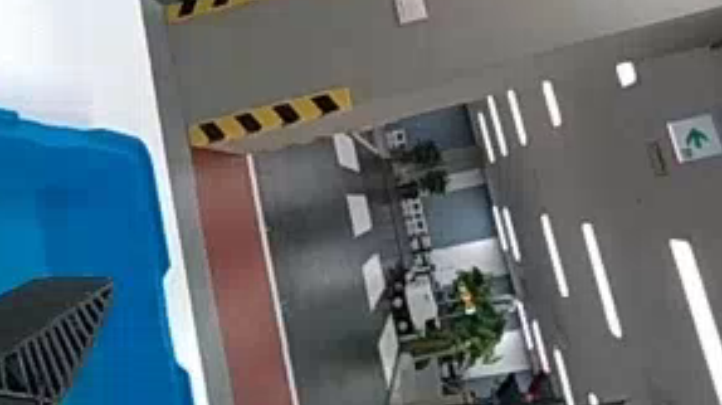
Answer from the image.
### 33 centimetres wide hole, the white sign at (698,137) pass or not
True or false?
True.

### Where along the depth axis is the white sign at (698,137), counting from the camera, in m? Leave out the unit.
2.977

